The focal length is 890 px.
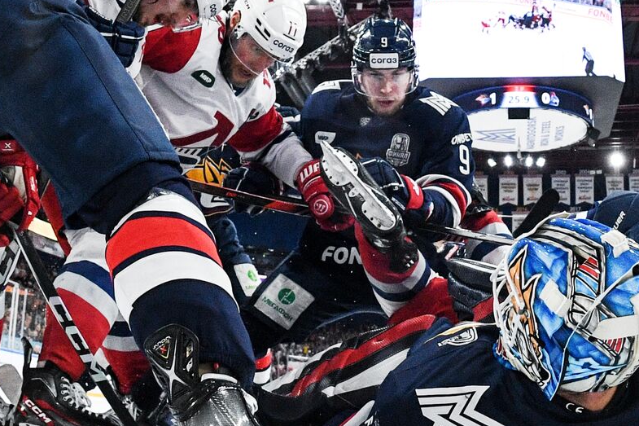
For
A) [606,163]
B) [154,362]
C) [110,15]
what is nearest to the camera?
[154,362]

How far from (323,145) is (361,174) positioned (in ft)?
0.46

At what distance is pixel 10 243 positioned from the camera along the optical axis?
8.22 ft

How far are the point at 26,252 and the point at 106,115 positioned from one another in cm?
132

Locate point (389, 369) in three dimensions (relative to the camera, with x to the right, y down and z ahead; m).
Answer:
(0.13, 0.30, 1.69)

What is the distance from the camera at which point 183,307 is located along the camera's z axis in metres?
1.09

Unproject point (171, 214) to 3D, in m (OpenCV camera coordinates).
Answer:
(-0.19, 0.00, 1.15)

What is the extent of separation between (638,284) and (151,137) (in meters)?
0.75

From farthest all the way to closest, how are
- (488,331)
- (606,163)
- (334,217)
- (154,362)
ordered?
(606,163), (334,217), (488,331), (154,362)

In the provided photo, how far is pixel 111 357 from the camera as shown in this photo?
2429mm

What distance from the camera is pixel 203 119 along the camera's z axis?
9.73ft

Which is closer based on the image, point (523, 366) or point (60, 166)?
point (60, 166)

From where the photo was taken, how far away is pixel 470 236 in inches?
115

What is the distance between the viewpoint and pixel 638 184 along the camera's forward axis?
762 inches

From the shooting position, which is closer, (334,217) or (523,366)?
(523,366)

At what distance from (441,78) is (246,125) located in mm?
8760

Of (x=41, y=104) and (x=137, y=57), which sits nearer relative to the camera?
(x=41, y=104)

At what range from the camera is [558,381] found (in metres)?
1.36

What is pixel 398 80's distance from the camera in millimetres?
3280

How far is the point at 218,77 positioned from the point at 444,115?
89 centimetres

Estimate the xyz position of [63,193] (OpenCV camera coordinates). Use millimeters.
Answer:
(-324, -24, 1177)

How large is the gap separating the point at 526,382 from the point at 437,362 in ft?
0.52

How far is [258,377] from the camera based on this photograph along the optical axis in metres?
3.61
